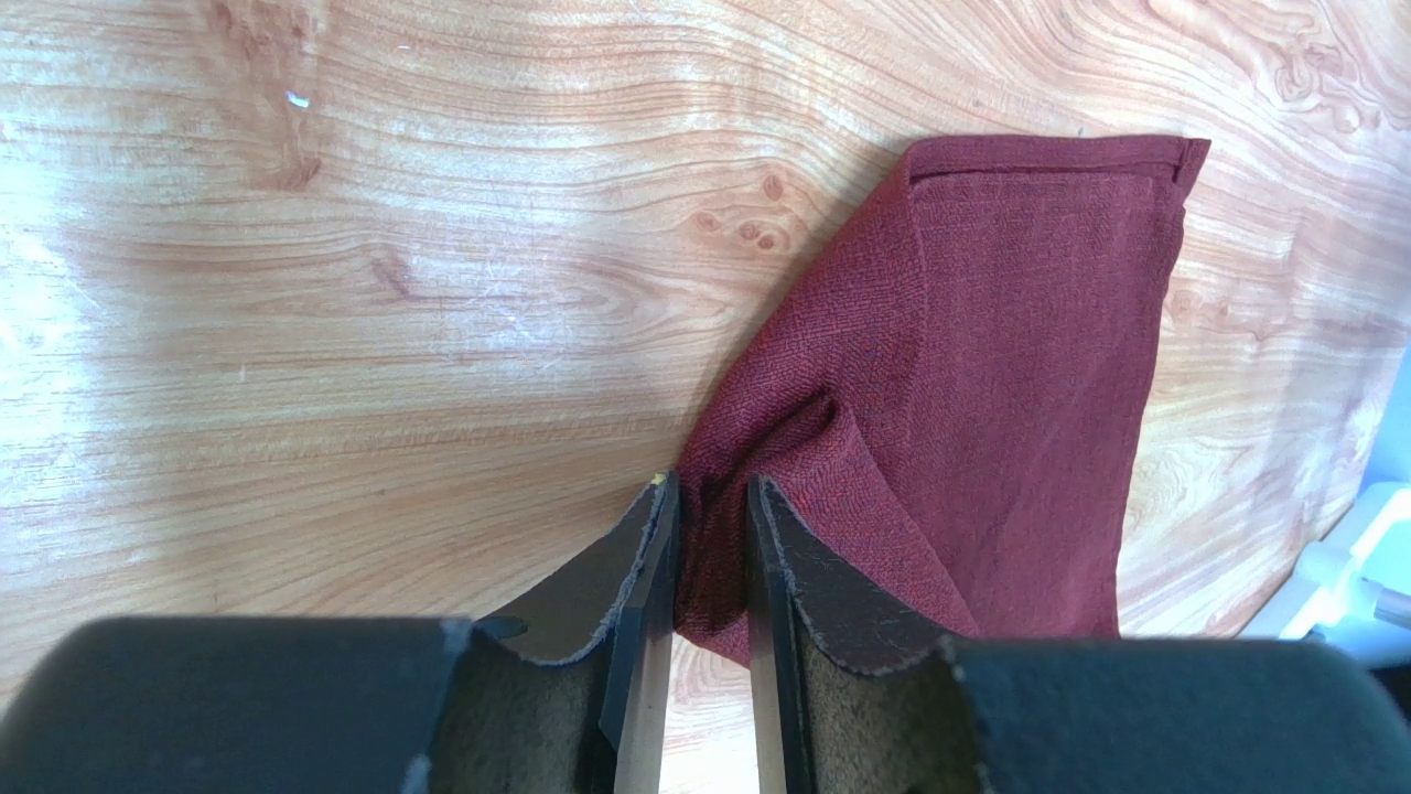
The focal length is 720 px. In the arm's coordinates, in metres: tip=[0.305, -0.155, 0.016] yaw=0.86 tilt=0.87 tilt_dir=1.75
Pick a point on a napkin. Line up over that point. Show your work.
Napkin: pixel (993, 381)
Spot straight below the gripper: (696, 487)
Error right in the picture: about 0.106 m
Error up in the picture: about 0.011 m
Picture right, in the arm's axes = (cos(yaw), sin(yaw)) = (cos(0.86), sin(0.86)) = (0.652, 0.758)
Picture up, in the arm's axes = (-sin(yaw), cos(yaw)) = (-0.758, 0.652)
Move = error right * picture right + error up * picture up = 0.106 * (0.652, 0.758) + 0.011 * (-0.758, 0.652) = (0.061, 0.088) m
New position = tip + move = (0.305, -0.155) + (0.061, 0.088) = (0.366, -0.067) m
Length of the move = sqrt(0.061^2 + 0.088^2) = 0.107 m
Lined up before the move (within 0.02 m)? 0.107 >= 0.02, so no
